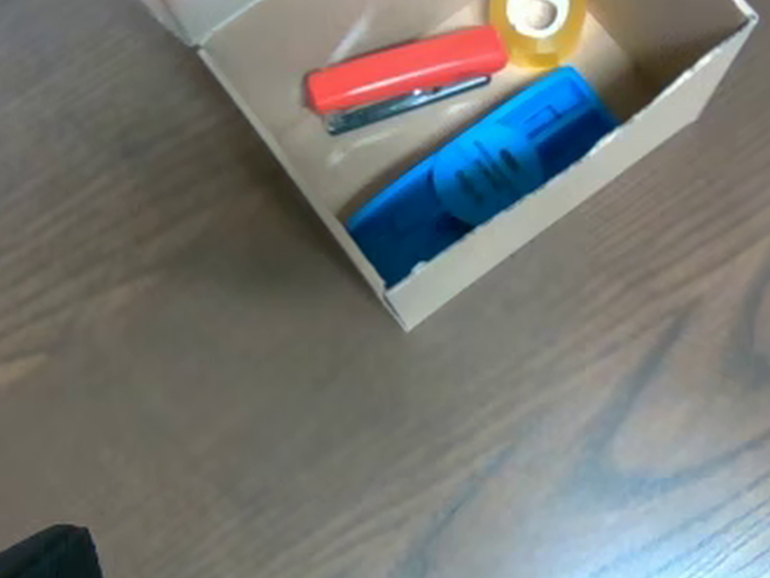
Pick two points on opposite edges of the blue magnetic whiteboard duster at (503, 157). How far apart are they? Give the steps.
Physical size ≈ 14.1 cm
Opposite edges: (365, 254), (596, 93)
Size in the image = √((596 − 365)² + (254 − 93)²) = 282 px
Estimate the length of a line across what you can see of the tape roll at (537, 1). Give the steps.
Physical size ≈ 5.0 cm
Opposite edges: (491, 13), (586, 13)
Size in the image = 586 − 491 = 95 px
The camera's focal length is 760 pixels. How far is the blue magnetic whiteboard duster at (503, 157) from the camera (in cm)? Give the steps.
Distance from the camera = focal length × physical size / size in the image = 760 × 14.1 / 282 = 38.0 cm
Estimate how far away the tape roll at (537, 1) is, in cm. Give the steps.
Distance from the camera = focal length × physical size / size in the image = 760 × 5.0 / 95 = 40.0 cm
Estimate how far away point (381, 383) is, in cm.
38.1
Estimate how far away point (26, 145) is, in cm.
41.9
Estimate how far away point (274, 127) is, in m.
0.405
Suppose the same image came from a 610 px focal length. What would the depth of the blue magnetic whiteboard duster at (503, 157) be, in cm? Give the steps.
Distance from the camera = focal length × physical size / size in the image = 610 × 14.1 / 282 = 30.5 cm
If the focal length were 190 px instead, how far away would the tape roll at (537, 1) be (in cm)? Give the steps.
Distance from the camera = focal length × physical size / size in the image = 190 × 5.0 / 95 = 10.0 cm
